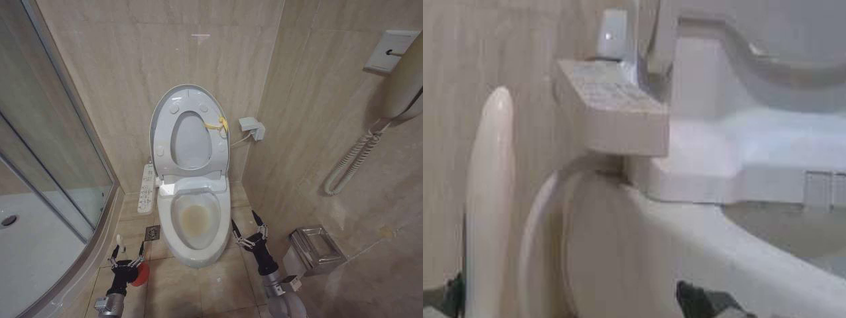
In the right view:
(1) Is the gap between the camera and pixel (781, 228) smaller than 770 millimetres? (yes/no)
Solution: yes
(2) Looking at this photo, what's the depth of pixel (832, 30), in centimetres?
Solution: 52.6 centimetres
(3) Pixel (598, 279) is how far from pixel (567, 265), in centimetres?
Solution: 11.3 centimetres
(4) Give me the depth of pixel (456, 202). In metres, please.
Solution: 0.653 metres
